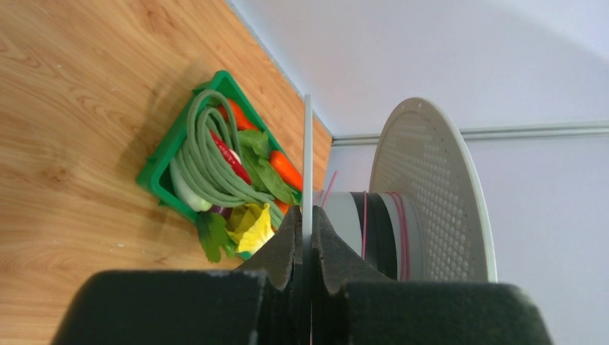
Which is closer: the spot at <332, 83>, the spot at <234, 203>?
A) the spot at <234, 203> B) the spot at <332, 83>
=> A) the spot at <234, 203>
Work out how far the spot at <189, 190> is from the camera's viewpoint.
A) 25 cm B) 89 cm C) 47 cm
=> C) 47 cm
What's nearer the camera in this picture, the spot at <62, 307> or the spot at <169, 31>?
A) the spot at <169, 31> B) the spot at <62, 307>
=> B) the spot at <62, 307>
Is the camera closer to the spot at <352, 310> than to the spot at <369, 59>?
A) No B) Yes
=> B) Yes
